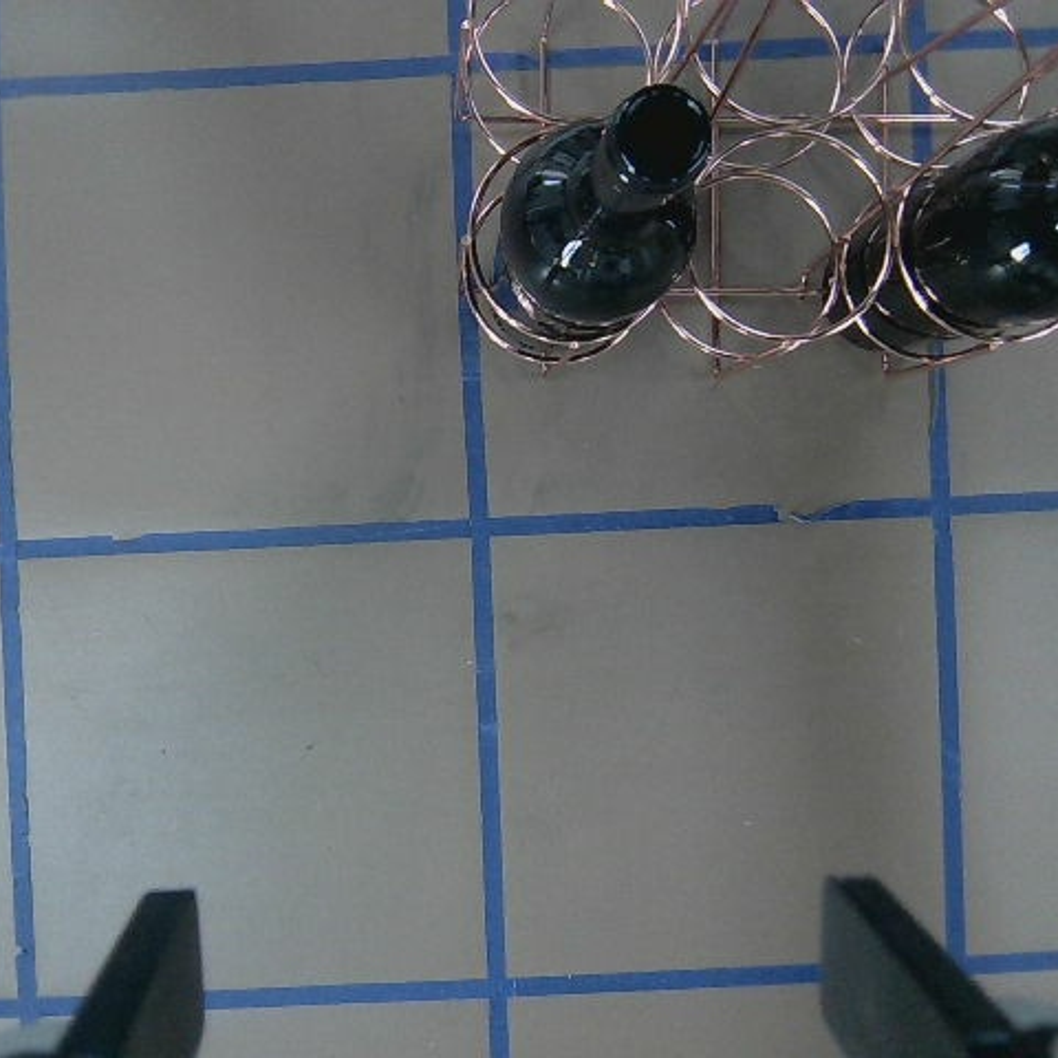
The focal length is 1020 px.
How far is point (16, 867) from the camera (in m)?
0.527
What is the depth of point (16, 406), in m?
0.524
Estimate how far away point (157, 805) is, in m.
0.527
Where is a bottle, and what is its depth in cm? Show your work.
Position in the image: (596, 241)
Endpoints: (506, 192), (695, 222)
Span in the image = sqrt((695 - 506)**2 + (222 - 192)**2) = 191 px
Actual span ~ 6.8 cm
Depth = focal length * actual span / span in the image = 1020 * 6.8 / 191 = 36.3 cm
